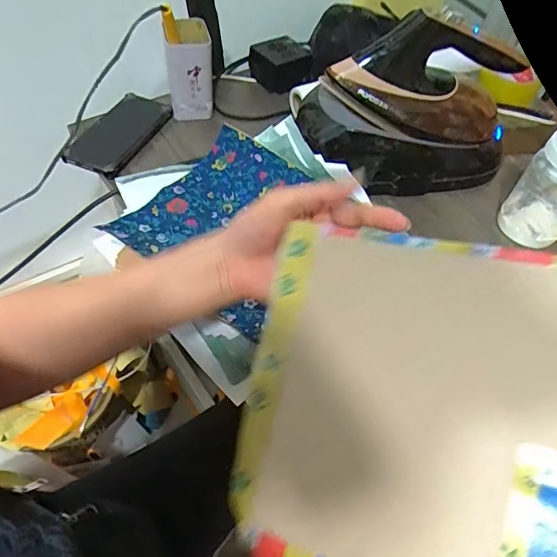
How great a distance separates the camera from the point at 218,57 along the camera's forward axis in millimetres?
744

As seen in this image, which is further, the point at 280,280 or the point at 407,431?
the point at 280,280

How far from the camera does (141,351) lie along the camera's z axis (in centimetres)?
95.4

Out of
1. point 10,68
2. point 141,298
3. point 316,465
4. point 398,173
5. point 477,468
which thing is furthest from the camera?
point 398,173

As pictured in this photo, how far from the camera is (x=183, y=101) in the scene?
25.79 inches

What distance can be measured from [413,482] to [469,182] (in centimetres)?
48.7

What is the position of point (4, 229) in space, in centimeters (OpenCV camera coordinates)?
(-41.8, -7.5, 71.3)

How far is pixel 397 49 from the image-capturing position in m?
0.53

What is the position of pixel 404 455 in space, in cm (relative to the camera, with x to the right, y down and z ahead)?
(6.6, 9.3, 25.0)

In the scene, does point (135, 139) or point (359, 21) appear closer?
point (135, 139)

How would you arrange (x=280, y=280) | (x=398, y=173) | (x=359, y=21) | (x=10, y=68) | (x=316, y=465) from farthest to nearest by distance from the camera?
(x=359, y=21) > (x=398, y=173) > (x=10, y=68) > (x=280, y=280) > (x=316, y=465)

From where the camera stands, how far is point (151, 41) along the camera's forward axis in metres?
0.59

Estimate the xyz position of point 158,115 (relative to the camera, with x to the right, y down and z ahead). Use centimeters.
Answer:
(-17.2, -23.2, 67.0)

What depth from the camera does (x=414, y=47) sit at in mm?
534

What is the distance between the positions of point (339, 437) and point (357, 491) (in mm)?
29

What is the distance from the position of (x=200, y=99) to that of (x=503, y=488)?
1.948 ft

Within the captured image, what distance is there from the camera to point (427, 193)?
633 mm

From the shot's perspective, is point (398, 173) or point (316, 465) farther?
point (398, 173)

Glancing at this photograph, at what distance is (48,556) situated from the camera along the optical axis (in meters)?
0.25

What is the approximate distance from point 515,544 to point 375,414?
8.6 cm

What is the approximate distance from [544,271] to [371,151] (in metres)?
0.38

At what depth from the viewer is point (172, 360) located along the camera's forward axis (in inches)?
47.49

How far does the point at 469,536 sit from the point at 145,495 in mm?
480
